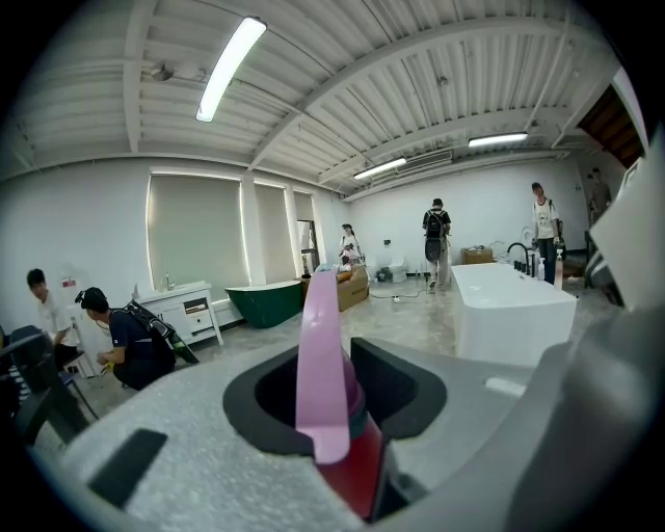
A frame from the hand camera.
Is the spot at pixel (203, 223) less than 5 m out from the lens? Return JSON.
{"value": true}

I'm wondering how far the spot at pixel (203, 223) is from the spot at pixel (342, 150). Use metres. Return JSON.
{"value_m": 2.94}

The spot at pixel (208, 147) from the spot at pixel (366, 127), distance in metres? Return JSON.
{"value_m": 2.66}

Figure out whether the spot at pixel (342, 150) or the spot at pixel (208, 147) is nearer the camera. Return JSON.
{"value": "spot at pixel (208, 147)"}

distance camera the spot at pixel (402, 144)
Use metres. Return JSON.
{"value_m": 2.40}

